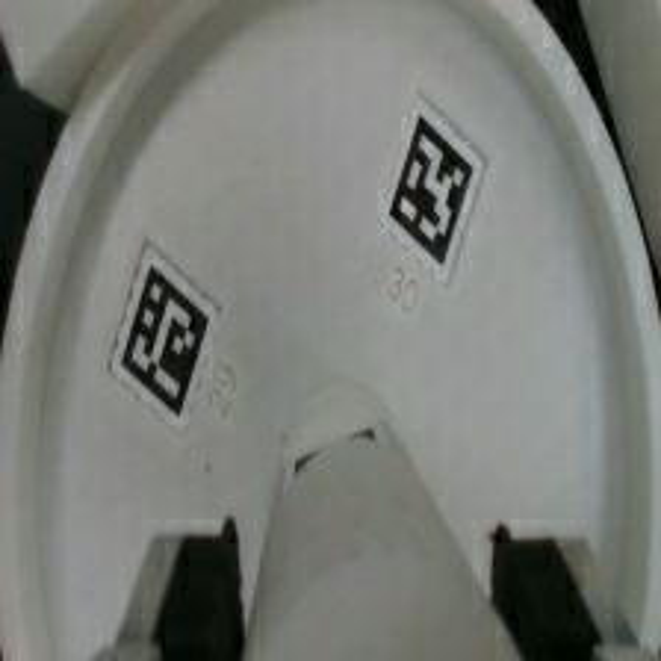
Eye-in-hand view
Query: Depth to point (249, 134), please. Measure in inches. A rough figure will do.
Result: about 6 in
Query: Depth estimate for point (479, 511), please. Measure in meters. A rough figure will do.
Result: about 0.16 m
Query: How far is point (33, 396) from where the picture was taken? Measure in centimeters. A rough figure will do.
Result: about 14 cm
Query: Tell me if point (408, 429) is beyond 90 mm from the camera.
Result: yes
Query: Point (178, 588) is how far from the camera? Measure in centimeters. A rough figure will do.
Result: about 8 cm
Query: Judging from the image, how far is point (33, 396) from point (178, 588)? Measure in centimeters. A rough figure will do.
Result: about 9 cm
